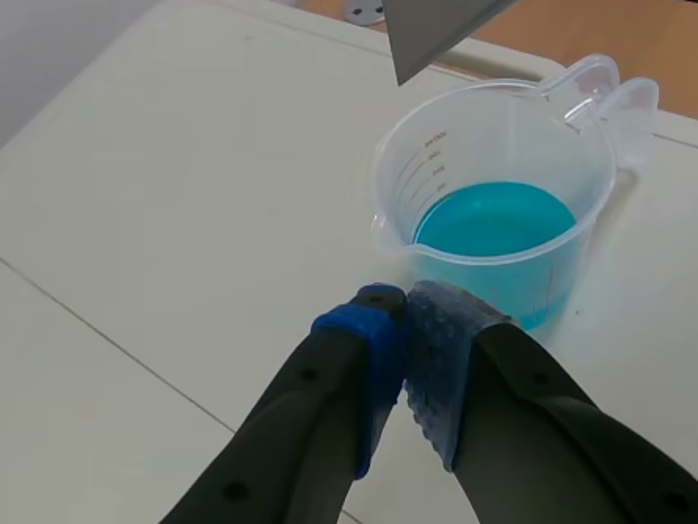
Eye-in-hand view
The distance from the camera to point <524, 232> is 30.5 centimeters.
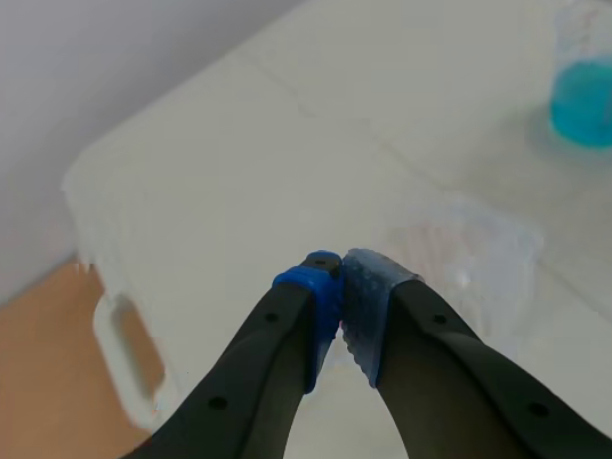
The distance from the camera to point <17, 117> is 59.0 centimeters.
